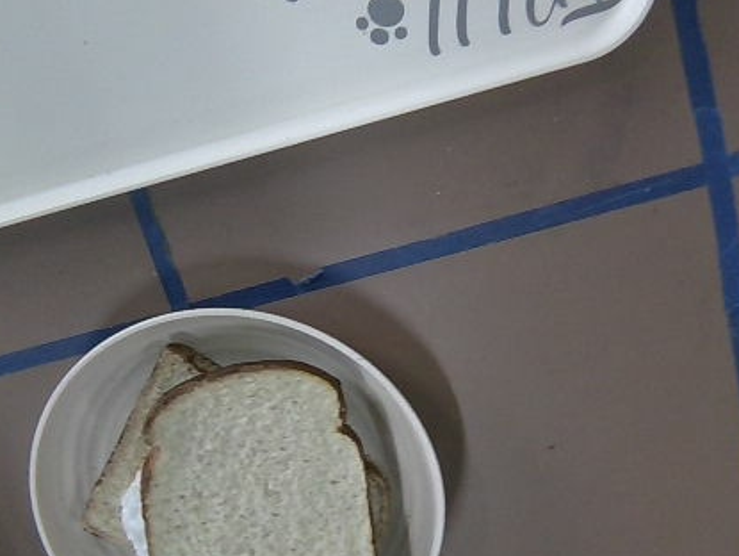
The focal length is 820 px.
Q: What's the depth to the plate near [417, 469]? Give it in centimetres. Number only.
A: 38.3
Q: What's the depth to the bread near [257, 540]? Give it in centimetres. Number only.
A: 36.9
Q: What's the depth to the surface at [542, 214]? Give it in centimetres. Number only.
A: 36.0
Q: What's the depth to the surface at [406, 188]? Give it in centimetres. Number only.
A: 36.2
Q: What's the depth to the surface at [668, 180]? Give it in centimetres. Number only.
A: 35.1
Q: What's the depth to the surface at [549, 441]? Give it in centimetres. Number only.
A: 39.0
